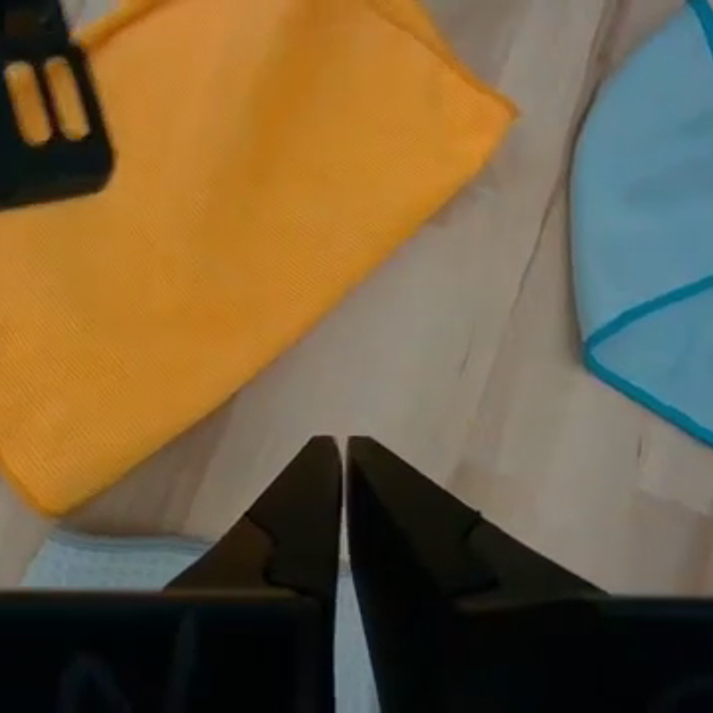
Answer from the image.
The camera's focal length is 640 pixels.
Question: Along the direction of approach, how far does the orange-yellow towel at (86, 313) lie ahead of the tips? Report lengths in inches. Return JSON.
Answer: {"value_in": 7.2}

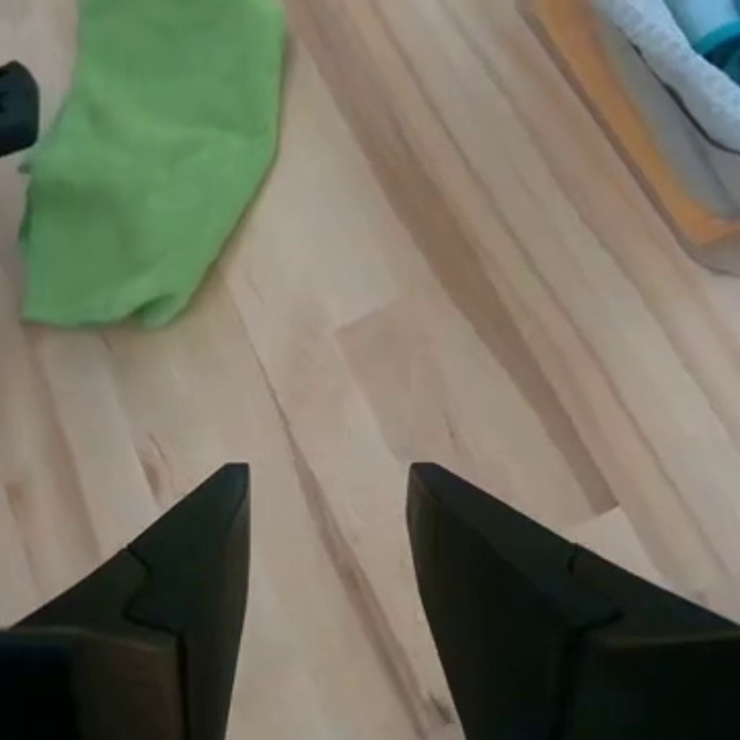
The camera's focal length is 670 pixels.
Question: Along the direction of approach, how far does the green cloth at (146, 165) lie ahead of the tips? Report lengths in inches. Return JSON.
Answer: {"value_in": 14.8}

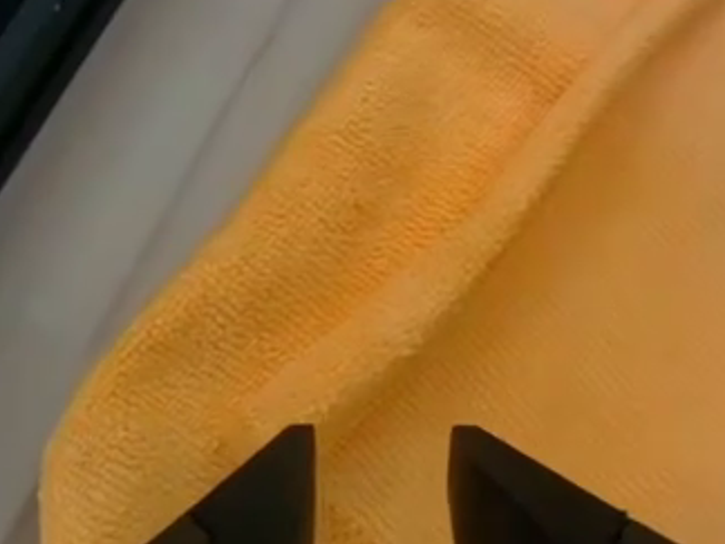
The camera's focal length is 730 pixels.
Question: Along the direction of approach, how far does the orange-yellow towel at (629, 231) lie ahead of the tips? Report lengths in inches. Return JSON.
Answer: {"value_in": 2.2}

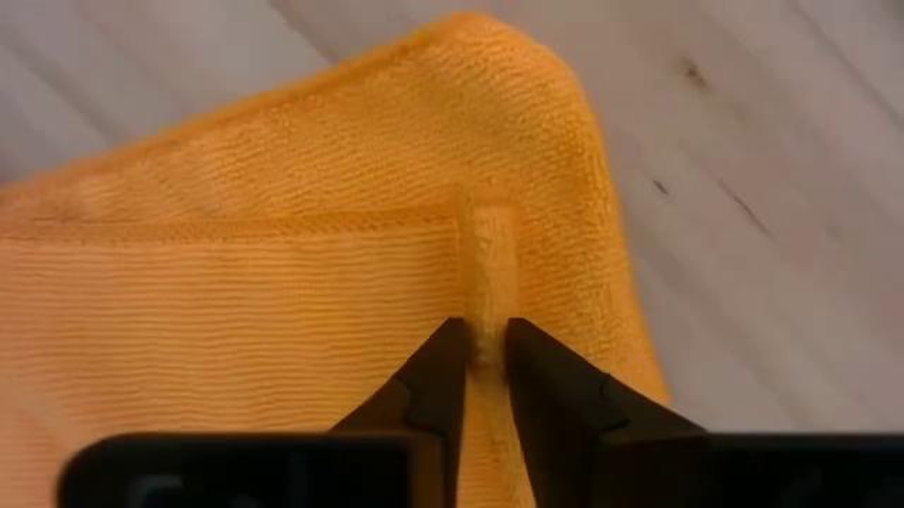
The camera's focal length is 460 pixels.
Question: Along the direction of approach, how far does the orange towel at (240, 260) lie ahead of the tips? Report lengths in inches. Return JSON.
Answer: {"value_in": 0.5}

